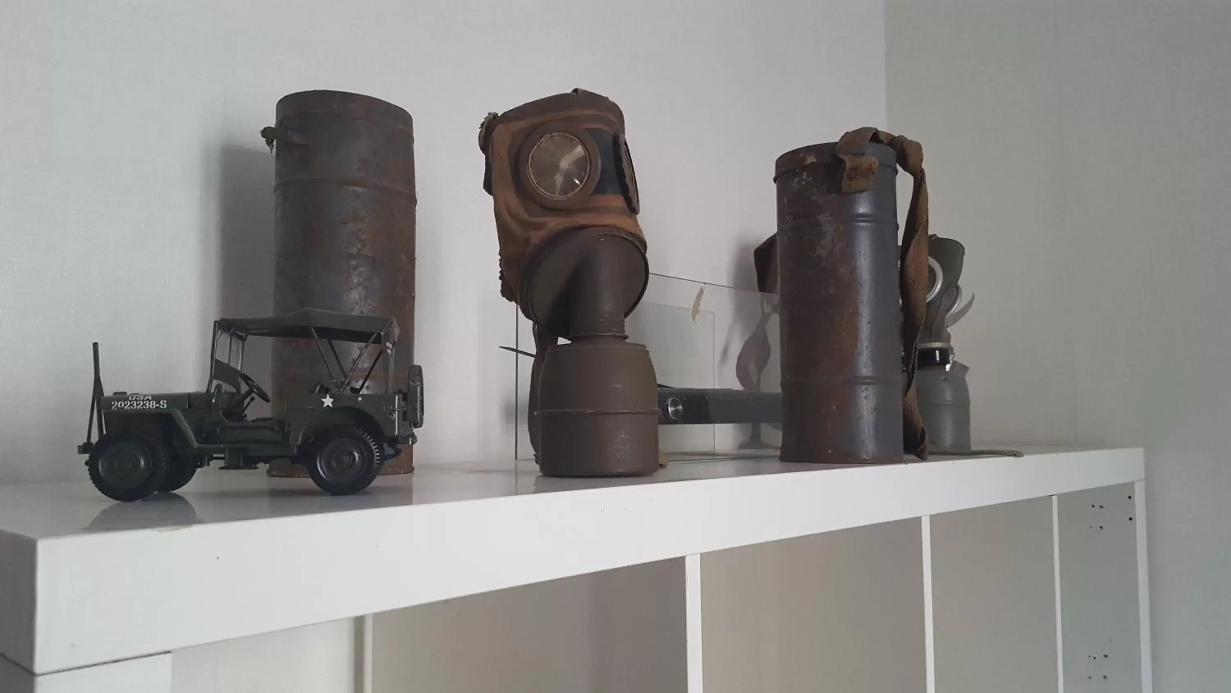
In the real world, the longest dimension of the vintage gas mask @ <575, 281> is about 26.6 cm.
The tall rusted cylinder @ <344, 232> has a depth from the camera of 84.4 cm.
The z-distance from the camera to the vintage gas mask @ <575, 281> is 82.8 cm.
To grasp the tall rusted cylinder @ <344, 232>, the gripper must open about 9.8 cm.
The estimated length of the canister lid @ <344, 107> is 9.3 cm.
